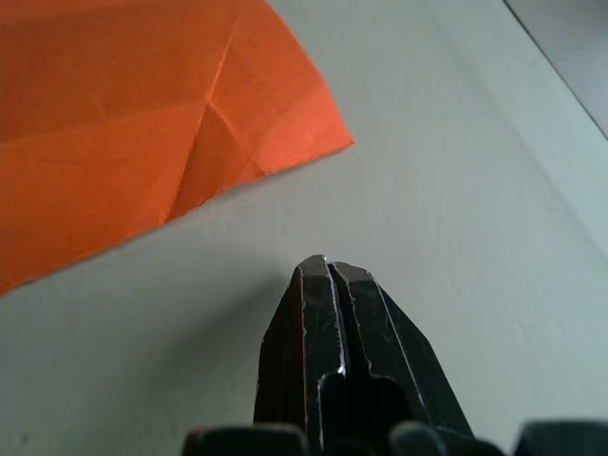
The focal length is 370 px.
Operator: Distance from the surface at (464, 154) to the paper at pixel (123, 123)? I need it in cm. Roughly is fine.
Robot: about 12 centimeters
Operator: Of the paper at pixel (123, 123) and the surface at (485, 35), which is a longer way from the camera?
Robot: the surface at (485, 35)
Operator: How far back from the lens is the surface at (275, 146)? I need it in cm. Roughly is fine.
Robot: about 11 centimeters
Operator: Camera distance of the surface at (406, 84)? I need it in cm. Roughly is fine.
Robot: about 14 centimeters
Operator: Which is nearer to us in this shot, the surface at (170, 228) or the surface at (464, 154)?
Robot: the surface at (170, 228)
